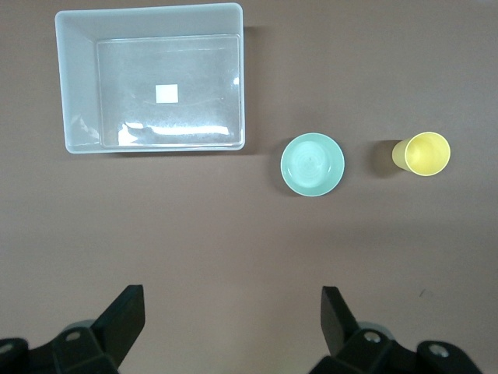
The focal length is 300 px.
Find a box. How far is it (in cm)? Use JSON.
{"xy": [152, 75], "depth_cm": 60.8}
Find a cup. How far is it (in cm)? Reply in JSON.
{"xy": [422, 155], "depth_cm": 57.1}
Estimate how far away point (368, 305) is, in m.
0.639
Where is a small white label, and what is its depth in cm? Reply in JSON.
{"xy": [166, 93], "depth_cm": 61.0}
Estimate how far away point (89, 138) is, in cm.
60.1
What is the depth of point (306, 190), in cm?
60.4
